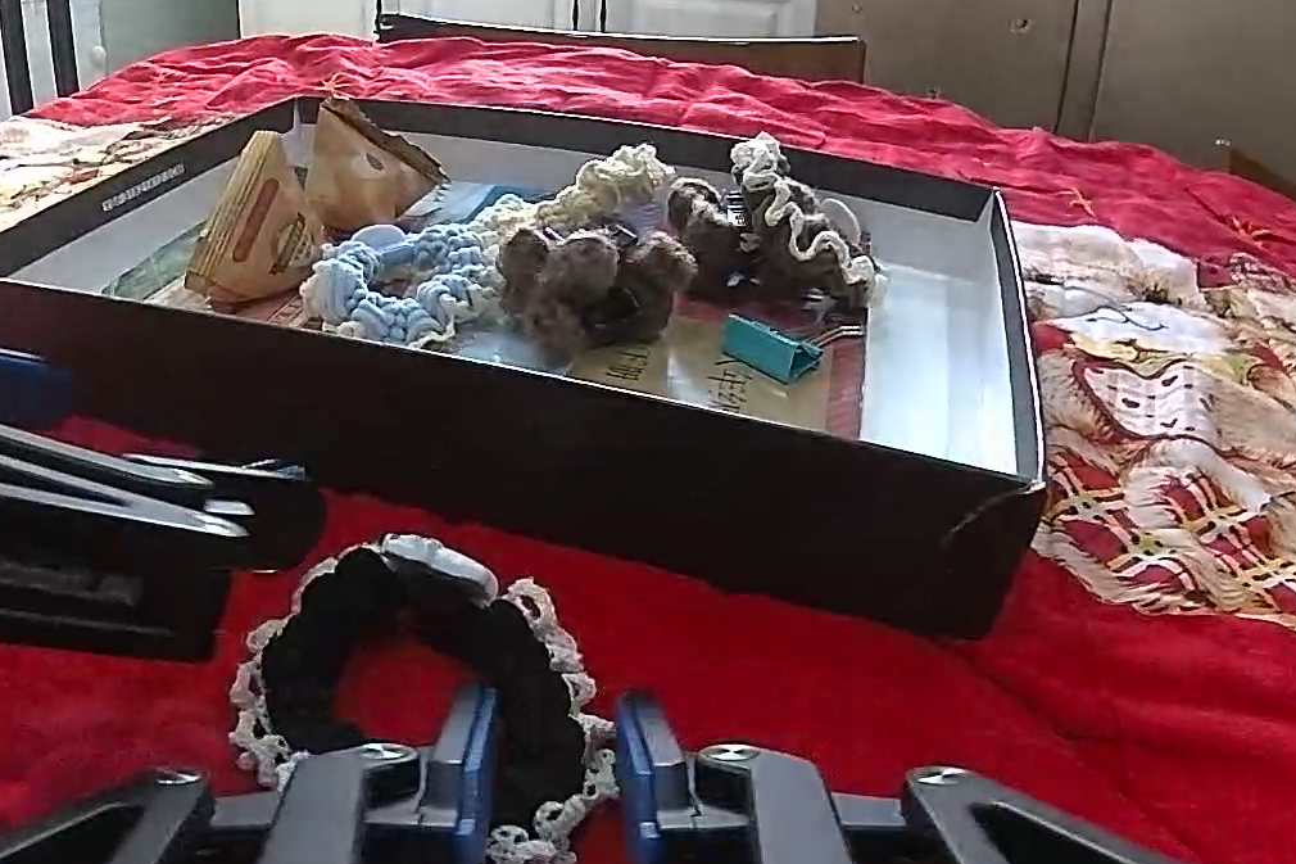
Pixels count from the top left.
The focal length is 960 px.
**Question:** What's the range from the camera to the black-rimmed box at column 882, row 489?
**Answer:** Looks like 178mm.

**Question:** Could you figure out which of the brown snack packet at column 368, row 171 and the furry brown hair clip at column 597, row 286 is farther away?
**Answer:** The brown snack packet is deeper.

